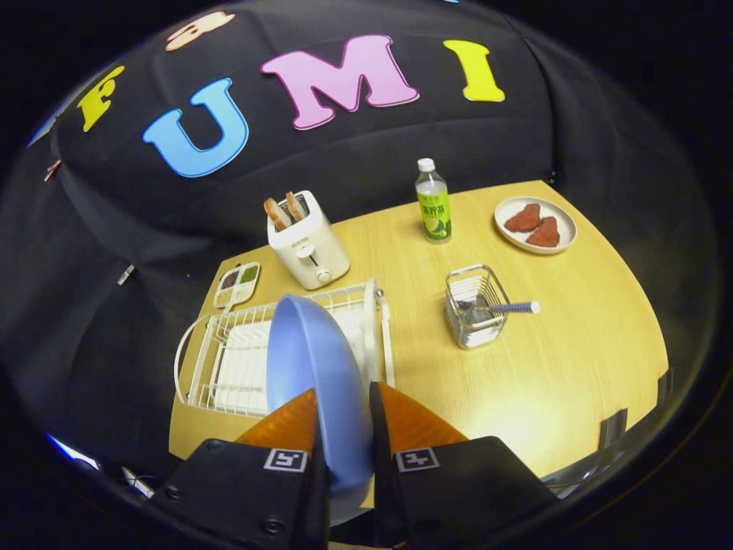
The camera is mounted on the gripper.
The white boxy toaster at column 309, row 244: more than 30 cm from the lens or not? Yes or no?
yes
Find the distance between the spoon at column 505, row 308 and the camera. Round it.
about 29 cm
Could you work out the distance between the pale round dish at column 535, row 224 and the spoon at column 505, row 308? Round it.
about 33 cm
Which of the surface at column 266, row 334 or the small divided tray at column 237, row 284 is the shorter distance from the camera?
the surface at column 266, row 334
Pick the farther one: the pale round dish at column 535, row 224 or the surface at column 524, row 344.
the pale round dish at column 535, row 224
